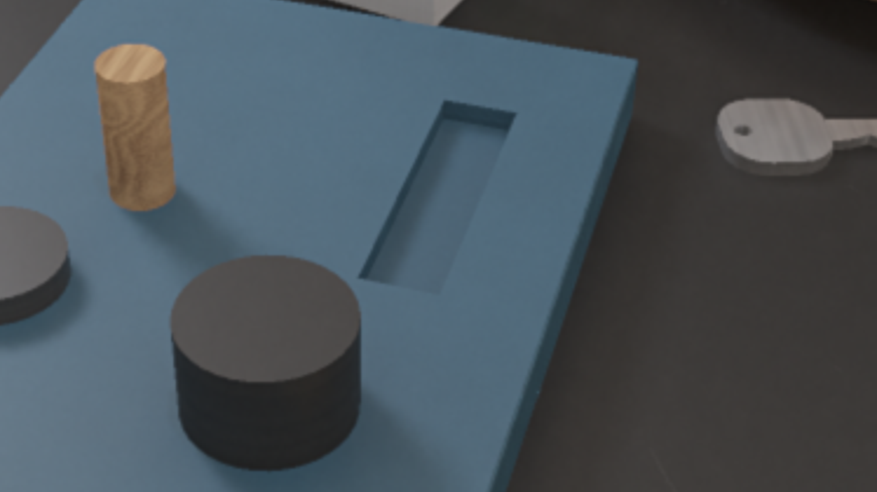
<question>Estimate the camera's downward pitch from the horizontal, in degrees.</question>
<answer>About 39°.</answer>
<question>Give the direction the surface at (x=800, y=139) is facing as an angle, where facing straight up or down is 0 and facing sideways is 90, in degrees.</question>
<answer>About 0°.</answer>
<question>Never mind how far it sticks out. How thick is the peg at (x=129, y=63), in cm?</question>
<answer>About 1.3 cm.</answer>
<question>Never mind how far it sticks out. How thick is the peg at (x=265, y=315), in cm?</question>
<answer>About 3.1 cm.</answer>
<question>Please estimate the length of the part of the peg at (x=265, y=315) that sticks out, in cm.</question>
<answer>About 2.0 cm.</answer>
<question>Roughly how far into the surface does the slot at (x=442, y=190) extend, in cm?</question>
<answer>About 0.5 cm.</answer>
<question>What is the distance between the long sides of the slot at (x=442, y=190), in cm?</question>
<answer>About 1.6 cm.</answer>
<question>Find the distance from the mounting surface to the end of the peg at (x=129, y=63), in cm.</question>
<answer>About 3.0 cm.</answer>
